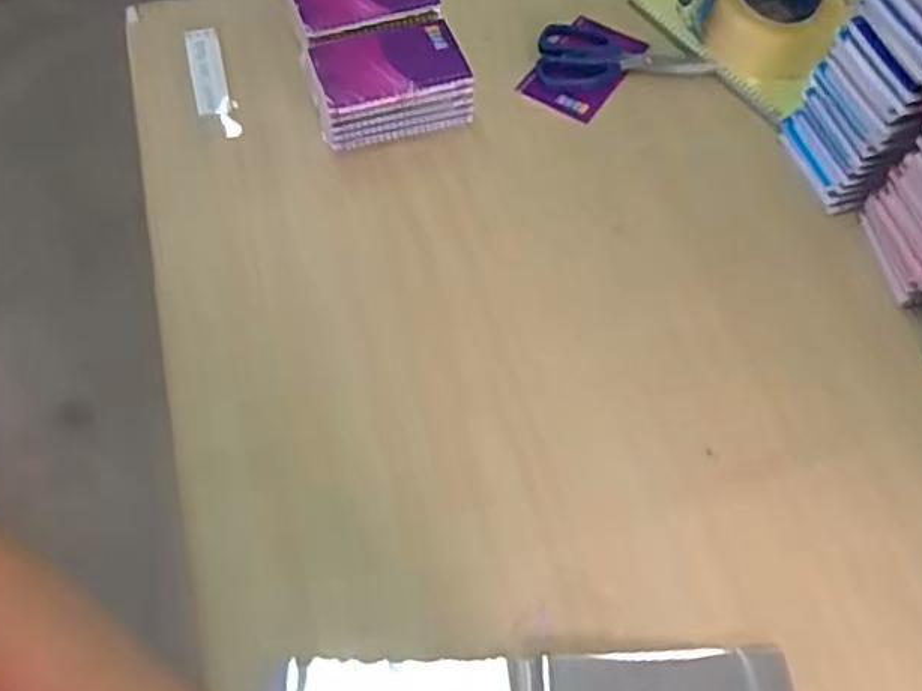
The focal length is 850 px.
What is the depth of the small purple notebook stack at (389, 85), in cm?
75.8
